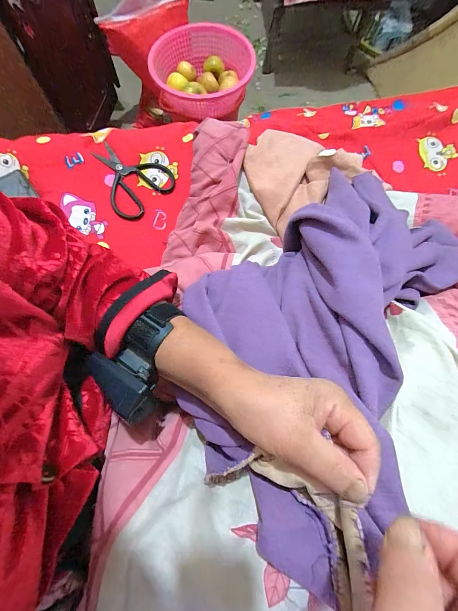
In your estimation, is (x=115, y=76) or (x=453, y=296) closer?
(x=453, y=296)

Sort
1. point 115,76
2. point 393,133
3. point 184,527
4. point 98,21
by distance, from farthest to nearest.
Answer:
point 115,76
point 98,21
point 393,133
point 184,527

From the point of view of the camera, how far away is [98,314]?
0.790 ft

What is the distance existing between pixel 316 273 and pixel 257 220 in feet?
0.61

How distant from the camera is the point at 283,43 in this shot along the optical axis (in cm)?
123.6

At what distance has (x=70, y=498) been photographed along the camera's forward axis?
0.23 metres

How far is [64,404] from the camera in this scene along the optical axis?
0.25 meters

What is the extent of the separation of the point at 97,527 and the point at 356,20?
177.0cm

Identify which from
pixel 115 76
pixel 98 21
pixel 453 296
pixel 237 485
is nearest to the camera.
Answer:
pixel 237 485

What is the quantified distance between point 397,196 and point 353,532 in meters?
0.48

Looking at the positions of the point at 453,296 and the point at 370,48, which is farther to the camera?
the point at 370,48

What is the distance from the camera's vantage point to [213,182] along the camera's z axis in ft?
1.53

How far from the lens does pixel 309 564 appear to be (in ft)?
0.65

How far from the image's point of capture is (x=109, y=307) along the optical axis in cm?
24.2

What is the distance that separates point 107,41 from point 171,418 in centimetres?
124.6

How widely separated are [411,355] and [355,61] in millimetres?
1701

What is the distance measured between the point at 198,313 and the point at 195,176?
289mm

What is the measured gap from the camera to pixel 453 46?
1112mm

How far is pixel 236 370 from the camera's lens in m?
0.21

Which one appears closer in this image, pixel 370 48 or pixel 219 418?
pixel 219 418

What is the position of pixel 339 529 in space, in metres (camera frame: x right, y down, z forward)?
(0.075, 0.153, 0.201)

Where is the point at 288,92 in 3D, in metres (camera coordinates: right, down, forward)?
(0.255, -0.916, 1.207)

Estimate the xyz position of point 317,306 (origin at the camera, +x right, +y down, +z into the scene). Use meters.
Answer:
(0.086, 0.000, 0.279)
